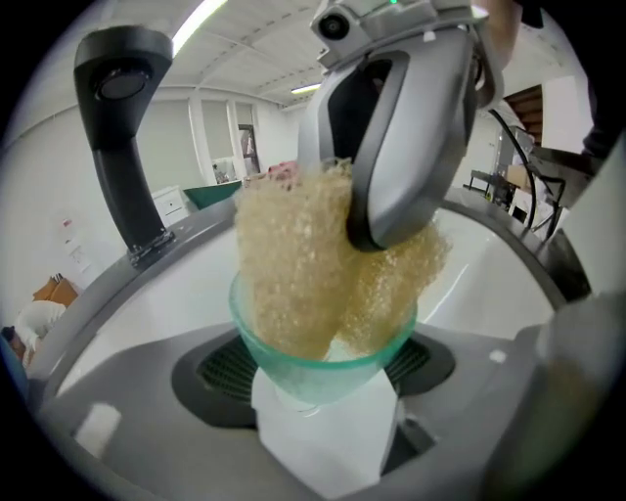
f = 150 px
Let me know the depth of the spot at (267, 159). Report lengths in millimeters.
around 3965 millimeters
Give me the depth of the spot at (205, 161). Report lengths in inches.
around 95.2 inches
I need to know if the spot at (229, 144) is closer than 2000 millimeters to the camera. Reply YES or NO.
NO
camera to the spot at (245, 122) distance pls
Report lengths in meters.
around 3.028 meters
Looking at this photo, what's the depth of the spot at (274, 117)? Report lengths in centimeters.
around 358.7 centimeters
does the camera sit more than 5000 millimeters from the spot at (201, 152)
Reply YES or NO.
NO
